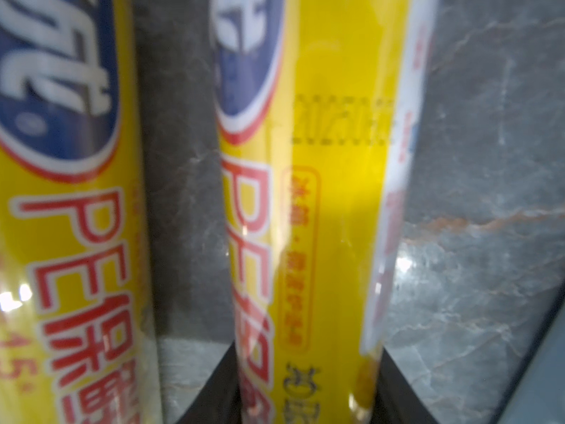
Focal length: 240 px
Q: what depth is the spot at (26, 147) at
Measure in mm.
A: About 50 mm
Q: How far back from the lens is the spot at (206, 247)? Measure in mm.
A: About 90 mm
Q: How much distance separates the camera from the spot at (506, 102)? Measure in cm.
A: About 6.4 cm
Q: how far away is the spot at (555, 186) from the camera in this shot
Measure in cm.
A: About 7.0 cm
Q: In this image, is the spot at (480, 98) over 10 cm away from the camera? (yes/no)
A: No
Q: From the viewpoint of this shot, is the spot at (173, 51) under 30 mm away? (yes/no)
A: No
